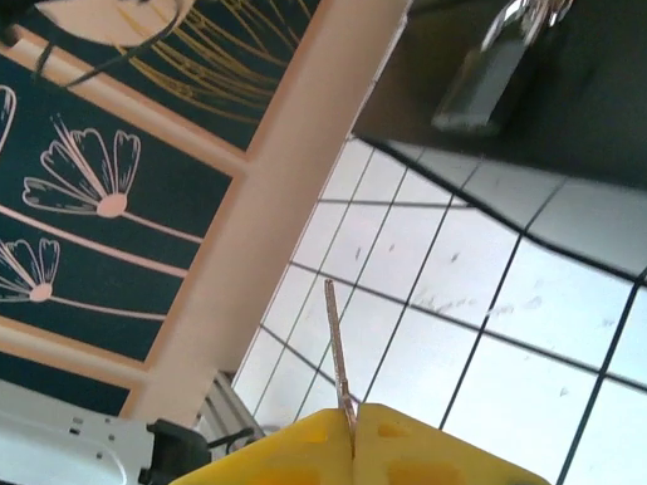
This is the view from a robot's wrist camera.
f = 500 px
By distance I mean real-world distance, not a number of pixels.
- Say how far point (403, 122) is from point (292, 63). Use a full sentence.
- From point (403, 122) to point (292, 63) it is 24.3 inches.
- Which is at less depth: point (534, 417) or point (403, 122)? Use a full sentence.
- Measured from the camera, the closer of point (534, 417) and point (403, 122) is point (403, 122).
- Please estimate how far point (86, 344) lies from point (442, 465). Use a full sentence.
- The vector from point (86, 344) to point (442, 465) has a length of 28.7 inches.
